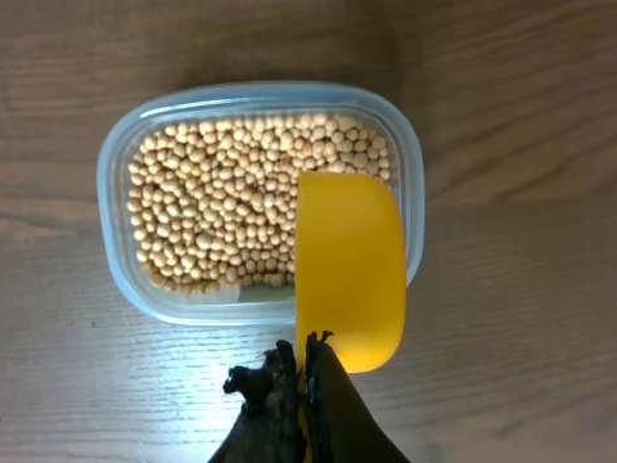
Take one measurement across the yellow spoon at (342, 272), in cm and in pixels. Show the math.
True size ≈ 3.1 cm
Edge pixels: (296, 272), (405, 272)
Size in pixels = 405 - 296 = 109 px
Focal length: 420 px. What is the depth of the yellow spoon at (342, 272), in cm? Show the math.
Depth = focal length · true size / size in pixels = 420 · 3.1 / 109 = 11.9 cm
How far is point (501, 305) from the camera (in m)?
0.291
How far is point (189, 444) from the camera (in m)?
0.313
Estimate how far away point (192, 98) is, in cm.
19.8
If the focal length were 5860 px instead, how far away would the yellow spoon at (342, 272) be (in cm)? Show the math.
Depth = focal length · true size / size in pixels = 5860 · 3.1 / 109 = 166.7 cm
